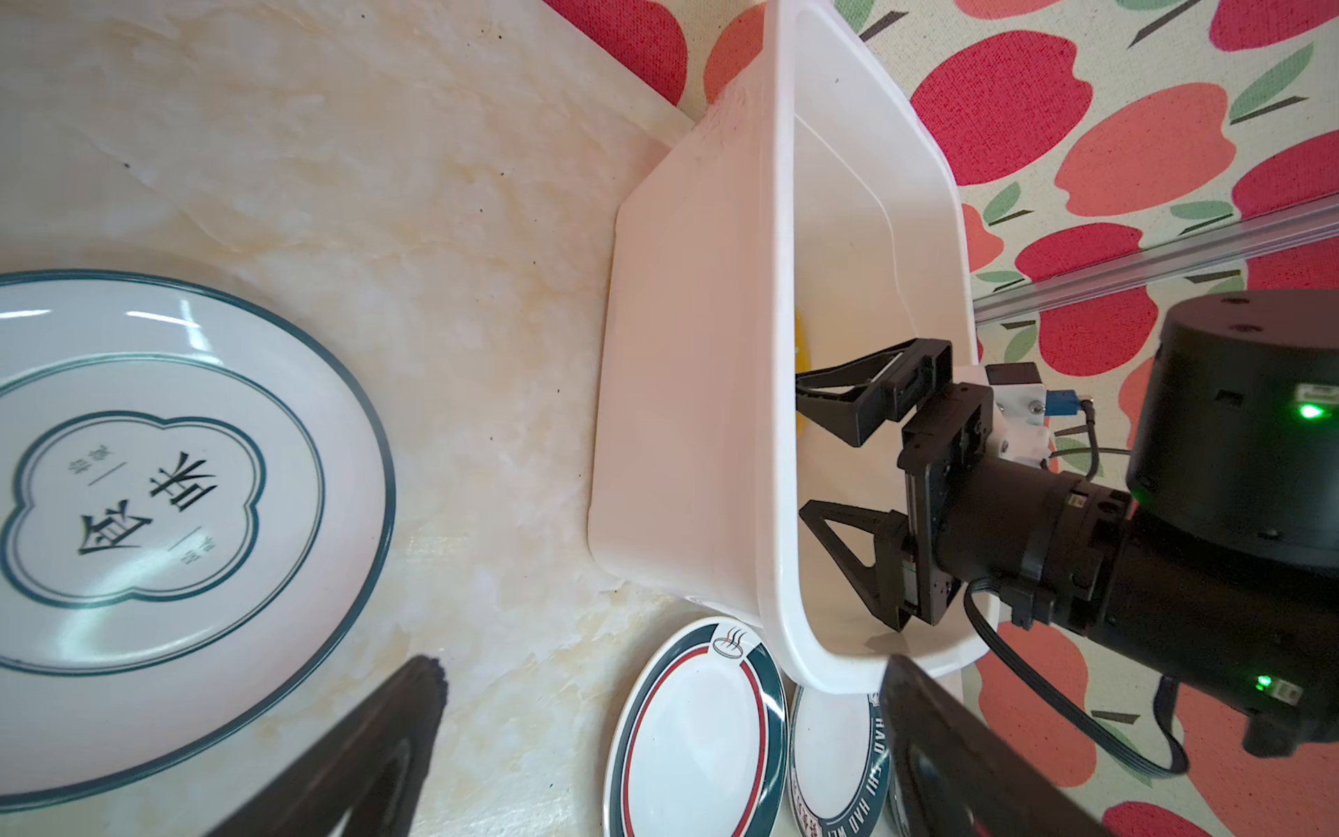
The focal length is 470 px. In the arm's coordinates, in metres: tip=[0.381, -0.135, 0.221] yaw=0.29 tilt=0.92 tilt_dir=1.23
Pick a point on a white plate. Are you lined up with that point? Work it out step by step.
White plate: pixel (197, 507)
Going straight down, the gripper lands at: (416, 588)
Offset right in the image ~ -0.091 m
Offset up in the image ~ 0.038 m
Image right, in the arm's axes = (cos(yaw), sin(yaw)) = (cos(0.29), sin(0.29)) = (0.958, 0.286)
Image up, in the arm's axes = (-sin(yaw), cos(yaw)) = (-0.286, 0.958)
Move = offset right * image right + offset up * image up = -0.091 * (0.958, 0.286) + 0.038 * (-0.286, 0.958) = (-0.098, 0.010) m
Target = tip + move = (0.381, -0.135) + (-0.098, 0.010) = (0.283, -0.125) m
Length of the move = sqrt((-0.098)**2 + 0.010**2) = 0.099 m
Lined up (within 0.02 m)? 0.099 >= 0.02, so no
